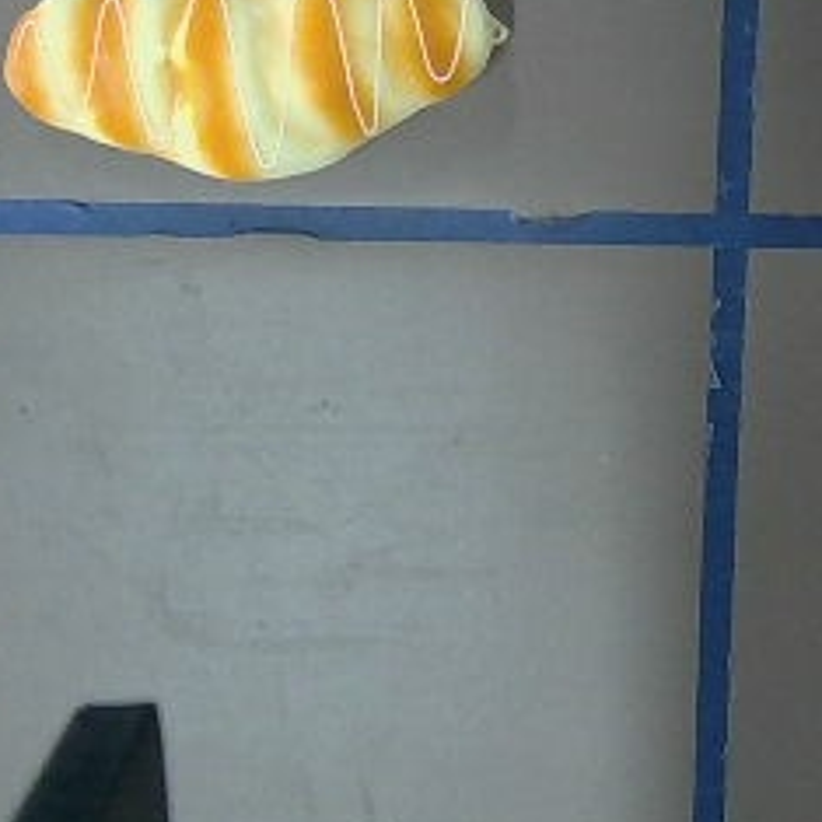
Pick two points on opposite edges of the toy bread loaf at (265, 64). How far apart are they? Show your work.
True span ≈ 13.2 cm
Endpoints: (27, 105), (499, 24)
Span in pixels = √((499 − 27)² + (105 − 24)²) = 479 px
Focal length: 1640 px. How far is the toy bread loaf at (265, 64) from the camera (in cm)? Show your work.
Depth = focal length × true span / span in pixels = 1640 × 13.2 / 479 = 45.2 cm
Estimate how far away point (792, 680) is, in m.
0.50
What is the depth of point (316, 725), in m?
0.51
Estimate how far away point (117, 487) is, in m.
0.49
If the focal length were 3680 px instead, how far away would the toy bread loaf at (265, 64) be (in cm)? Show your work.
Depth = focal length × true span / span in pixels = 3680 × 13.2 / 479 = 101.4 cm
